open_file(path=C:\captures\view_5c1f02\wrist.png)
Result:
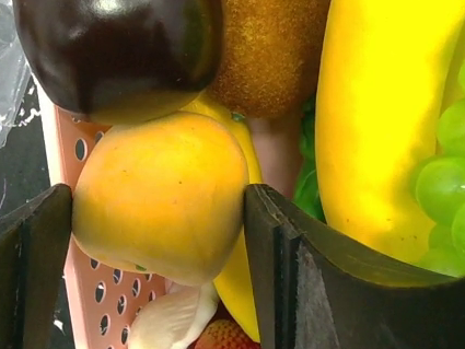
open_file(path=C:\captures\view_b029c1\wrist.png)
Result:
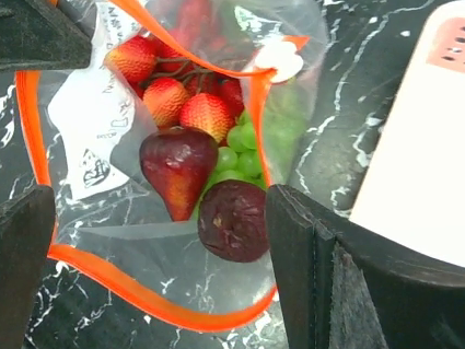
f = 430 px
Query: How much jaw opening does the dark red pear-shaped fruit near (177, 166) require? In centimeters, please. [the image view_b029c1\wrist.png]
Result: Approx. 4.5 centimetres
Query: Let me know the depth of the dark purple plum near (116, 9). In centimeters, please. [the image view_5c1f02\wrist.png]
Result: Approx. 10.7 centimetres
